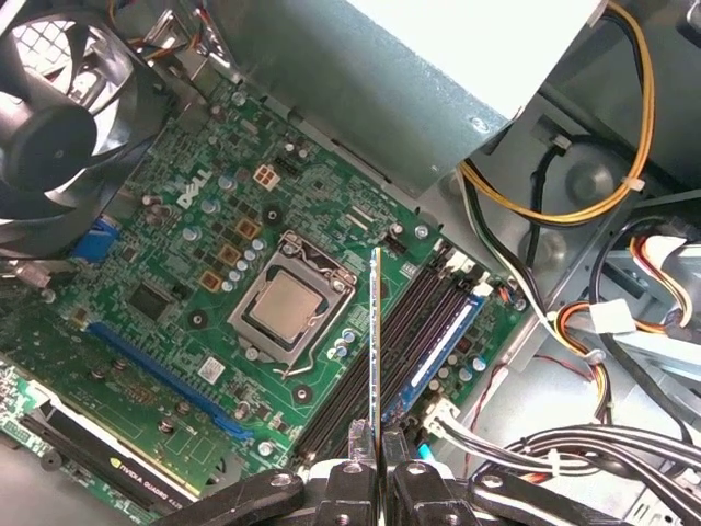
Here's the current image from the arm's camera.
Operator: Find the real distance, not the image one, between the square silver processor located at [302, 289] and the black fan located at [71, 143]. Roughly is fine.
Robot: 133 mm
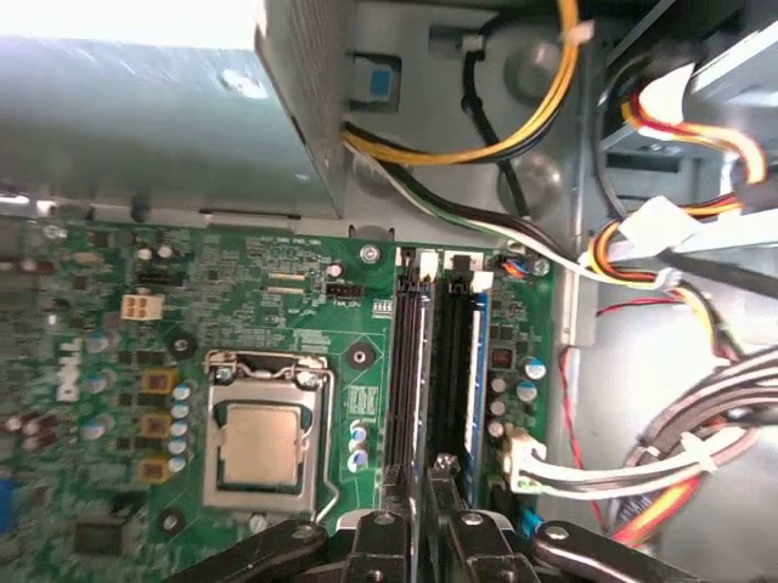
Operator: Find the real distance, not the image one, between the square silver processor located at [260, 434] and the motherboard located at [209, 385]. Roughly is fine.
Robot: 30 mm
